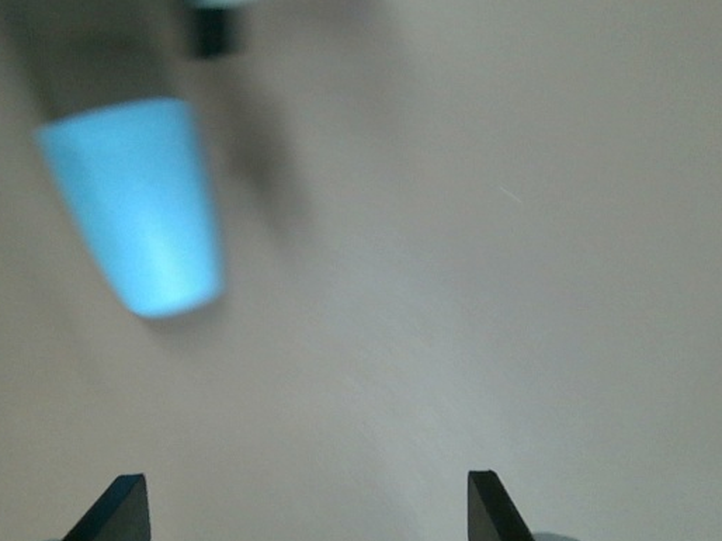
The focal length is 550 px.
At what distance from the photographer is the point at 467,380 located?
0.367 metres

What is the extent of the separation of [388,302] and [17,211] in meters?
0.235

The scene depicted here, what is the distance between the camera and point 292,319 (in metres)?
0.347

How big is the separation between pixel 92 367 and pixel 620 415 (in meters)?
0.359

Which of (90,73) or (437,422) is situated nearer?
(90,73)

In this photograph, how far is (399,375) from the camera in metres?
0.361

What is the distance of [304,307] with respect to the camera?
1.138 feet

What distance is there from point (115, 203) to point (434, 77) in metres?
0.202

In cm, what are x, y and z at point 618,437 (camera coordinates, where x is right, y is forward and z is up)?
(18.3, 38.8, -11.9)

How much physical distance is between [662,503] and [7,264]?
0.478 metres

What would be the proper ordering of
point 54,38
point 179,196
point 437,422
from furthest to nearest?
point 437,422, point 54,38, point 179,196

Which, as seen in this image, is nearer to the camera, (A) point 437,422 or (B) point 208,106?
(B) point 208,106

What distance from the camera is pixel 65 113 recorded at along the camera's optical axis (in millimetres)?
319

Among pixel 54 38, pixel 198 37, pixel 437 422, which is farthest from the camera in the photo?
pixel 437 422

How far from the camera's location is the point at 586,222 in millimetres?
364

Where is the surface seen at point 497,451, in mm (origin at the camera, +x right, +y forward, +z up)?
(95, 377, -126)

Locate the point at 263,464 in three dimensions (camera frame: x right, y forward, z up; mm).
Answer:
(-65, 357, -129)

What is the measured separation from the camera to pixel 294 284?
344 millimetres

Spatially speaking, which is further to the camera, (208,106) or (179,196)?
(208,106)

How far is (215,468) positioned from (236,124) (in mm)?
222

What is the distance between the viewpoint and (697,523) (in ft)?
1.328

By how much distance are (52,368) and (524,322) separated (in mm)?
306

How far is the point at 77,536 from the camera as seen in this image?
0.373 feet
